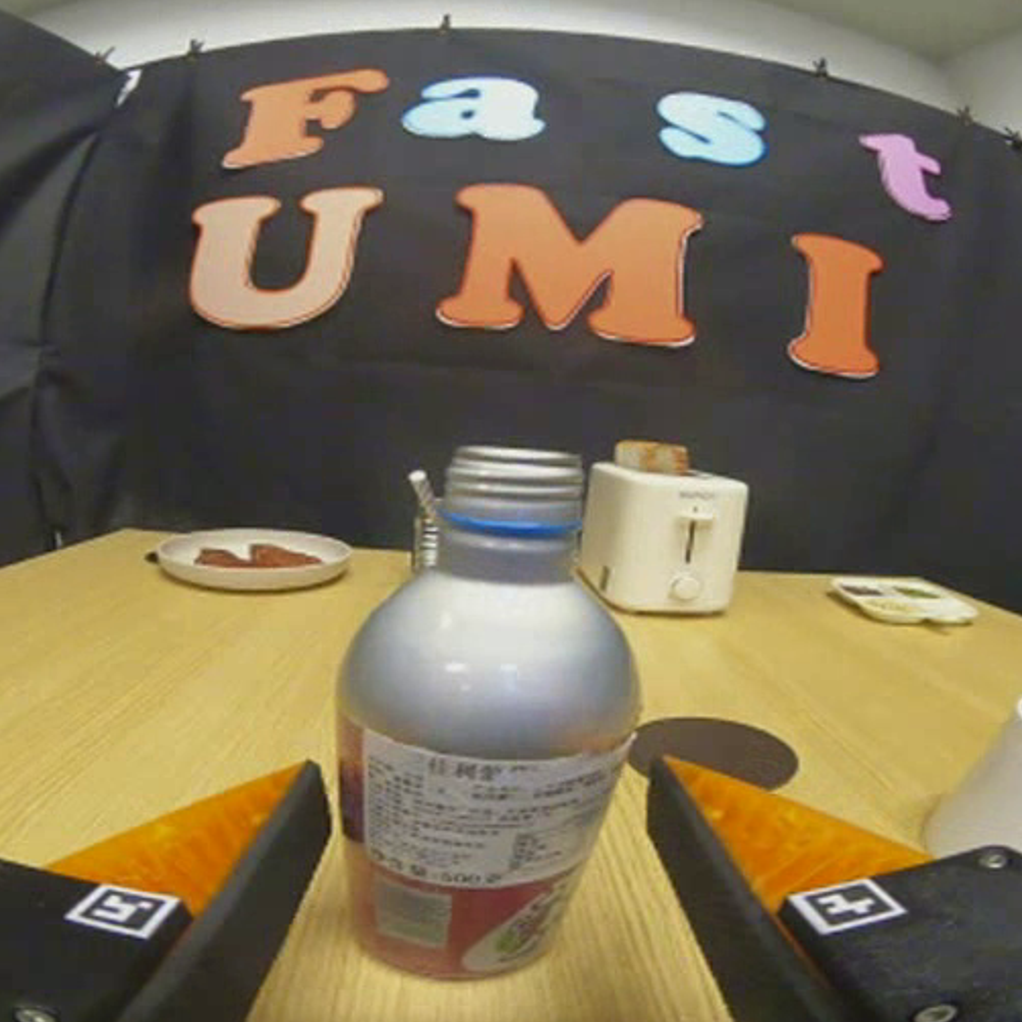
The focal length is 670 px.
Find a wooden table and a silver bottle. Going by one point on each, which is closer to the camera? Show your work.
Wooden table: pixel (7, 701), depth ≈ 30.7 cm
Silver bottle: pixel (487, 719), depth ≈ 13.0 cm
Comparison: 13.0 < 30.7
Answer: silver bottle
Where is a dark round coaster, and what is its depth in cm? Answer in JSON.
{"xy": [721, 748], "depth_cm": 33.7}
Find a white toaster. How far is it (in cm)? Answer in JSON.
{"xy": [662, 536], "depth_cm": 58.8}
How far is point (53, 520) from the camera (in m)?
0.973
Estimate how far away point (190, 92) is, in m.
0.807
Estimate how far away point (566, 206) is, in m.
0.827
